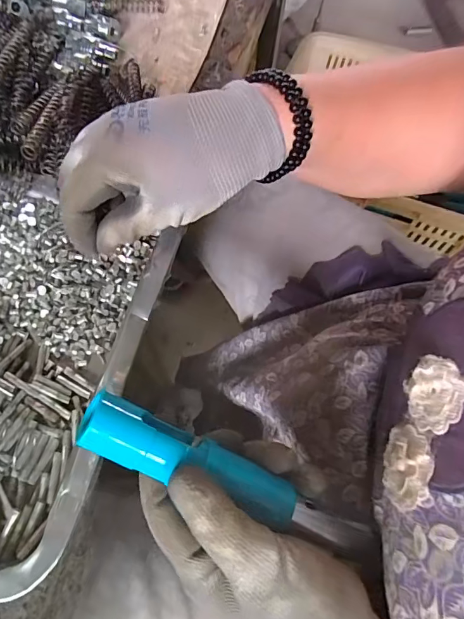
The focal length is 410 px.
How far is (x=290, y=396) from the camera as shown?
344 mm

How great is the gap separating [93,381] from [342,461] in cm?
18.1

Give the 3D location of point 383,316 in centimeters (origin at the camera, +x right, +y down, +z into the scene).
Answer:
(12.1, 0.5, 36.9)

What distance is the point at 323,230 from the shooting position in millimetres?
451

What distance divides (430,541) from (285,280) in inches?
11.46

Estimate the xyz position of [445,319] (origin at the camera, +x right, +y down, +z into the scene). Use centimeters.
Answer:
(10.9, 0.5, 23.8)

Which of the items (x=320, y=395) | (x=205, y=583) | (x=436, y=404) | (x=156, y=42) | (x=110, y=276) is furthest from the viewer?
(x=156, y=42)

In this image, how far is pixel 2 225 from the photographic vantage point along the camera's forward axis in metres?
0.283

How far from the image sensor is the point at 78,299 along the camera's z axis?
0.275m

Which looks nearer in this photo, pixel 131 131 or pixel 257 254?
pixel 131 131

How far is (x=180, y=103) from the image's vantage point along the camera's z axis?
0.243 m

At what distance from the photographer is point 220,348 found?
514mm

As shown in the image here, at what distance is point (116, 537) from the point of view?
12.62 inches

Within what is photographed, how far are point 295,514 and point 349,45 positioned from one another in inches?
37.34

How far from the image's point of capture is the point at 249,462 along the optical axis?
0.763 ft

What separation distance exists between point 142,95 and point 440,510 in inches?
14.49

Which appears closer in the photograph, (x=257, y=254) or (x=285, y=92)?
(x=285, y=92)

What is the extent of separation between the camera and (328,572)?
20.8cm

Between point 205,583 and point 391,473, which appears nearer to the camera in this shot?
point 205,583

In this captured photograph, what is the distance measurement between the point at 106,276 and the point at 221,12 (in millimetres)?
327

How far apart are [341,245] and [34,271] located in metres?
0.305

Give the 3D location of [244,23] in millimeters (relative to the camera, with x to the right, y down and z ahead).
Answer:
(7, -295, 426)

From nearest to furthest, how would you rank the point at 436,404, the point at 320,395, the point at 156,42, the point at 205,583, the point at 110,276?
1. the point at 205,583
2. the point at 436,404
3. the point at 110,276
4. the point at 320,395
5. the point at 156,42
